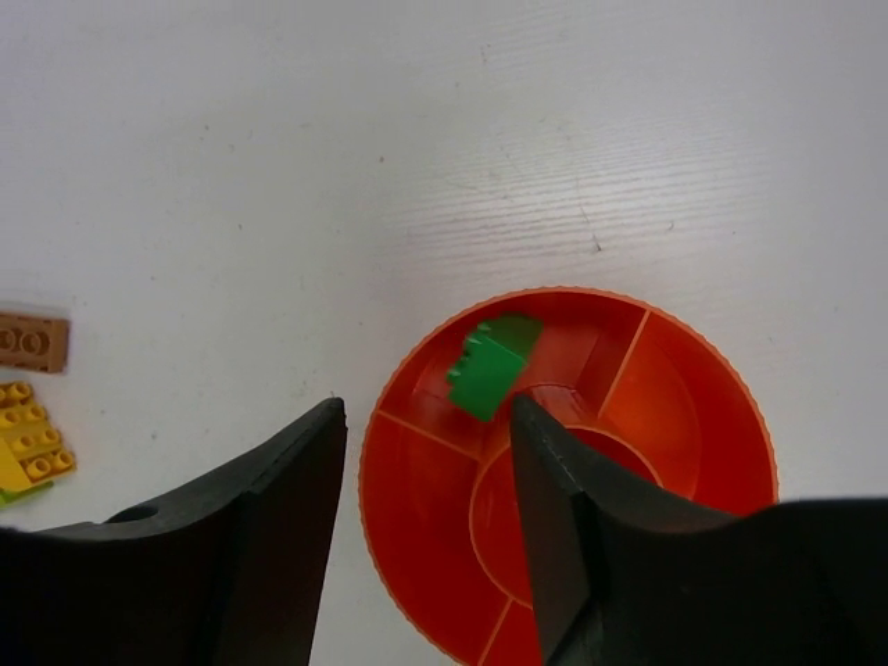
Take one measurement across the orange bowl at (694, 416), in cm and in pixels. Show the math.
Physical size: about 14.4 cm
Edges: (378, 571), (710, 343)
Apparent size = sqrt((710 - 378)^2 + (571 - 343)^2) = 403 px
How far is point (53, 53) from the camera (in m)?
0.311
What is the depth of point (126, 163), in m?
0.309
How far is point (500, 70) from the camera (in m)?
0.284
